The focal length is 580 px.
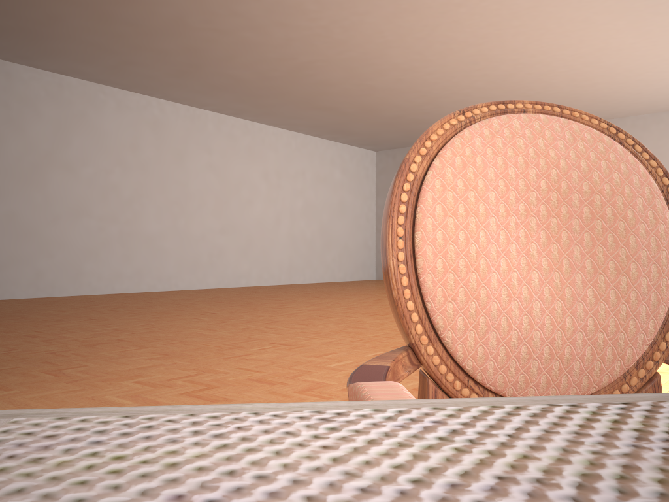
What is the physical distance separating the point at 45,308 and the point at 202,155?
5.75m

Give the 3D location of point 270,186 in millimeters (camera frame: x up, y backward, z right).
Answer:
(1792, -14537, -1598)

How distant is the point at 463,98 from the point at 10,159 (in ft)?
28.2

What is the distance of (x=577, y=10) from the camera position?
25.3 feet

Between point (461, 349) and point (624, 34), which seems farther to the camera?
point (624, 34)

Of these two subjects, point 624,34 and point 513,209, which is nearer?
point 513,209

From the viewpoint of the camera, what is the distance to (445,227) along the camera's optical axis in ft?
2.19

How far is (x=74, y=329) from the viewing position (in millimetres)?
5731

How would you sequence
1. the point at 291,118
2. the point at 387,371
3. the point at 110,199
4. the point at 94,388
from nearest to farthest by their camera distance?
the point at 387,371 < the point at 94,388 < the point at 110,199 < the point at 291,118

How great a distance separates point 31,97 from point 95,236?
266cm

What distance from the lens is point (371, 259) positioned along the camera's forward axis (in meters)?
17.9

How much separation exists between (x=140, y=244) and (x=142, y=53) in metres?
3.91

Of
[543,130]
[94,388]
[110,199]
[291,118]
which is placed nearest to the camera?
[543,130]

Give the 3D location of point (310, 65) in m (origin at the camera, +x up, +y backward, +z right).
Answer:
(3.30, -9.94, -0.41)

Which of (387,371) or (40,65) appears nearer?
(387,371)

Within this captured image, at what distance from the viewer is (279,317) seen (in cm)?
692

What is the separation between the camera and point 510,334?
0.67 metres

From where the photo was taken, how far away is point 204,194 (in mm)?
12940

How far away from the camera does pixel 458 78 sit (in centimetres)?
1063

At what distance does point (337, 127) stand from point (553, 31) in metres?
6.96

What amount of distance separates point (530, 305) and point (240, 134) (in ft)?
44.7

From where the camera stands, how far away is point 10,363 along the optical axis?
3939mm

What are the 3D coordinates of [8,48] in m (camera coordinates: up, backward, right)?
(3.30, -9.14, -5.14)
